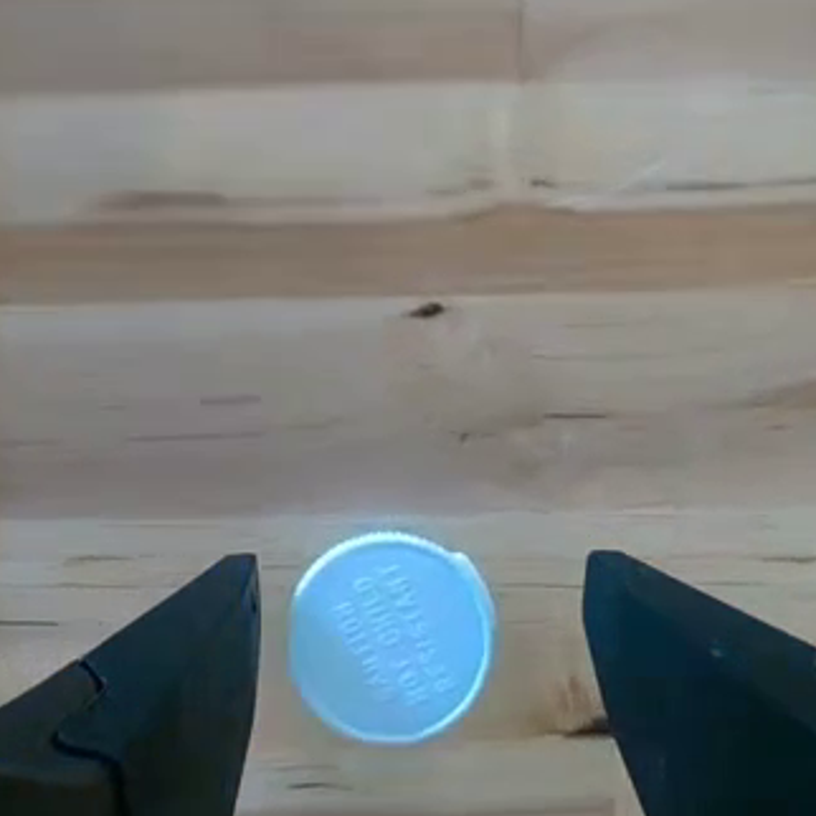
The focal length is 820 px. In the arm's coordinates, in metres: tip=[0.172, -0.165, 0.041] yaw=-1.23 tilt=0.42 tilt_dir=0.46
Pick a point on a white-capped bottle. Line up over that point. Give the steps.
White-capped bottle: pixel (394, 637)
Going straight down, the gripper lands at: (437, 582)
Offset right in the picture ≈ -0.006 m
Offset up in the picture ≈ -0.007 m
Picture right, in the arm's axes = (cos(yaw), sin(yaw)) = (cos(-1.23), sin(-1.23)) = (0.334, -0.942)
Picture up, in the arm's axes = (-sin(yaw), cos(yaw)) = (0.942, 0.334)
Move = offset right * picture right + offset up * picture up = -0.006 * (0.334, -0.942) + (-0.007) * (0.942, 0.334) = (-0.009, 0.003) m
Goal = tip + move = (0.172, -0.165) + (-0.009, 0.003) = (0.163, -0.162) m
Distance to move = sqrt((-0.009)^2 + 0.003^2) = 0.009 m
Lined up to begin with (within 0.02 m)? 0.009 < 0.02, so yes
